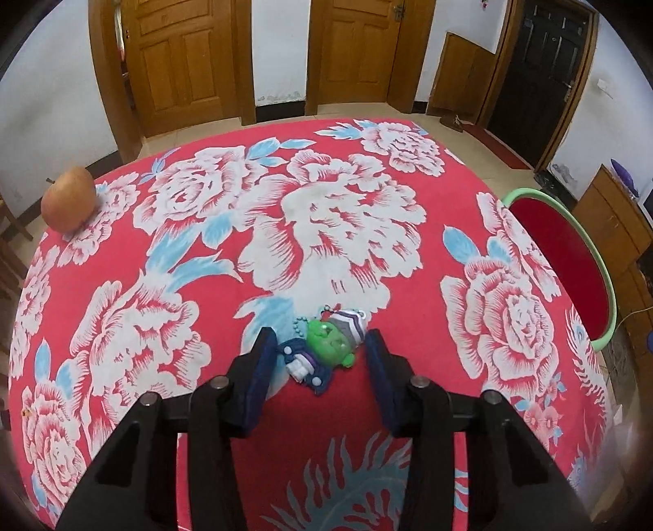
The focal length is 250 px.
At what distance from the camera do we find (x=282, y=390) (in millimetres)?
112

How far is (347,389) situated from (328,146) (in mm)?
233

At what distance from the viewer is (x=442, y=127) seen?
170.9 cm

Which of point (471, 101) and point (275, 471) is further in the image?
point (471, 101)

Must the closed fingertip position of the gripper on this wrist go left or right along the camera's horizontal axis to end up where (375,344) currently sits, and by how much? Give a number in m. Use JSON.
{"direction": "right", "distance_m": 0.023}

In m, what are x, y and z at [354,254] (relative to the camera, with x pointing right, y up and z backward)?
(0.020, 0.010, -0.163)

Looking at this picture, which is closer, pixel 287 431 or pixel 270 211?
pixel 287 431

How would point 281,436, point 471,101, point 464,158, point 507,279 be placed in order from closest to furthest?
point 281,436 < point 507,279 < point 464,158 < point 471,101

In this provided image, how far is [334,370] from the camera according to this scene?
4.70 inches

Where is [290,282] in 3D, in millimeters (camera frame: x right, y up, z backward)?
(-19, -7, -148)

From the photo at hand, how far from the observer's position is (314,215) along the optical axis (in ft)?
0.594

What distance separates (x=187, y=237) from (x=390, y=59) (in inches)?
92.22

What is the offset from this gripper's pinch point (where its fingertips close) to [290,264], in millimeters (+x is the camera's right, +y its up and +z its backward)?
(-20, 38, -25)

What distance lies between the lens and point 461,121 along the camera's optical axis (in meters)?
1.930

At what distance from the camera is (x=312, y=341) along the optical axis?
0.381ft

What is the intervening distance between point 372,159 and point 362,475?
26.0 cm

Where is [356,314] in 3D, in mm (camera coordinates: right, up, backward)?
(17, -22, -124)

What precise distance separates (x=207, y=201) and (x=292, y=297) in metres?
0.115

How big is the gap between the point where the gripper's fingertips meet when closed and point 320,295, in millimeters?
25

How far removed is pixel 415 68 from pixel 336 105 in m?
0.760

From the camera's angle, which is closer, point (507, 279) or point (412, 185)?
point (507, 279)

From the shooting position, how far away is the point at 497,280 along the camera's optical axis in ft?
0.523

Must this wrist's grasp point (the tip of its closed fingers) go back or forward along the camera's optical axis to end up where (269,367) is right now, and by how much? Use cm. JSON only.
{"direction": "back", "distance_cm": 2.7}

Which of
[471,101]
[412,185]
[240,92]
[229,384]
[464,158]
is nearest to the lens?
[229,384]

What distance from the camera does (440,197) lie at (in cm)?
21.0

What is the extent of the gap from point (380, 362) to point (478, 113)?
2.957 m

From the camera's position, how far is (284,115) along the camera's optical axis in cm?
149.9
